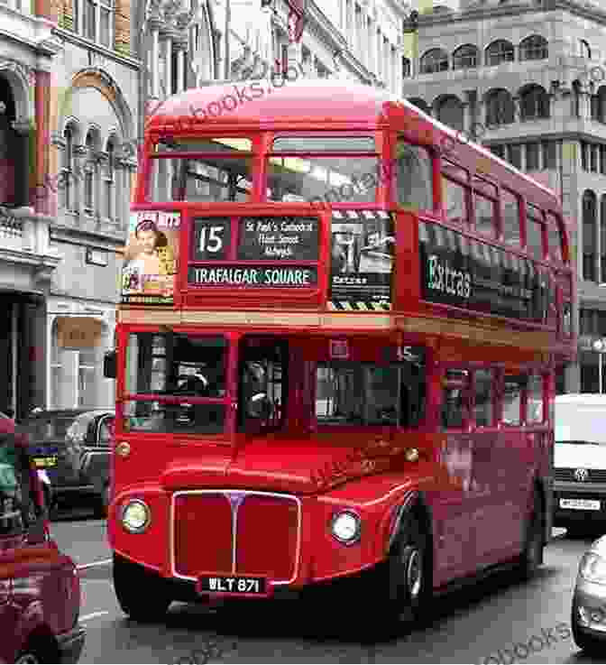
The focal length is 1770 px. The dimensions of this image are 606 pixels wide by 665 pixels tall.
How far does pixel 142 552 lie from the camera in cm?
1370

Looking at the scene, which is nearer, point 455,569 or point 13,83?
point 455,569

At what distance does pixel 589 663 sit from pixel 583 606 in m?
0.41

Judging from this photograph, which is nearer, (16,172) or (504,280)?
(504,280)

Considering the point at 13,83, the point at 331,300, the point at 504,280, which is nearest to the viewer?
the point at 331,300

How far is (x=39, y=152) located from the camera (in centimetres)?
3800

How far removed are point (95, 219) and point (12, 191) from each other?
4020mm

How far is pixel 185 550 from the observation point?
44.3 feet

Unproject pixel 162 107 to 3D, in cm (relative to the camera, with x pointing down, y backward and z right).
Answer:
(-191, -1504, -119)

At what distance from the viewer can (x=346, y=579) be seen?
43.8 feet

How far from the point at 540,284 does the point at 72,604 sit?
10.7 m

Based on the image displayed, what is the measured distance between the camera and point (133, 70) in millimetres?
43312

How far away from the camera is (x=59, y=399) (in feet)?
131

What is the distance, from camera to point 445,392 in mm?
15445

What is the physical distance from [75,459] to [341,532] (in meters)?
15.0

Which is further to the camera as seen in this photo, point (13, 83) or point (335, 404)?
point (13, 83)

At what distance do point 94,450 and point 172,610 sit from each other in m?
12.9

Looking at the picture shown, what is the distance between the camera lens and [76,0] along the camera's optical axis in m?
40.2

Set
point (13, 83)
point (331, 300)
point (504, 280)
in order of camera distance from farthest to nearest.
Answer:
point (13, 83)
point (504, 280)
point (331, 300)

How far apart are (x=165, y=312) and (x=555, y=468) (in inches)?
484

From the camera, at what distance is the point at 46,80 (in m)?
38.1

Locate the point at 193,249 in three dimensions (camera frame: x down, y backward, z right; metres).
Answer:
(-0.67, -14.34, -0.89)

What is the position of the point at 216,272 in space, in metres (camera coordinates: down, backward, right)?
(-0.49, -14.25, -0.69)
